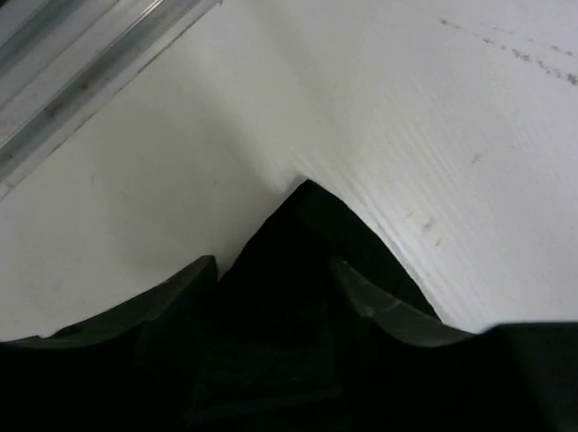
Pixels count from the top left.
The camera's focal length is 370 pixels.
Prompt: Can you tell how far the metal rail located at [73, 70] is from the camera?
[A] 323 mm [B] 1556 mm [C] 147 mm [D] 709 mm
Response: C

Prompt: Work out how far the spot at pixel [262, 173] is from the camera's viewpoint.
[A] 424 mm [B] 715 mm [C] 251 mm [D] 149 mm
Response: D

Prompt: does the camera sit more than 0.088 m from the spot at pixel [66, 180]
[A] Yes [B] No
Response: A

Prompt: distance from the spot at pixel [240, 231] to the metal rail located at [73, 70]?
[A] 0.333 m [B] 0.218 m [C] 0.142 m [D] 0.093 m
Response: D

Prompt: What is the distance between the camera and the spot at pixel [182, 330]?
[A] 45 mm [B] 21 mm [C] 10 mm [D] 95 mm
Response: D

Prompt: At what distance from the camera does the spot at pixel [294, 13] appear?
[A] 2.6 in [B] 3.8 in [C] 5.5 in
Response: C

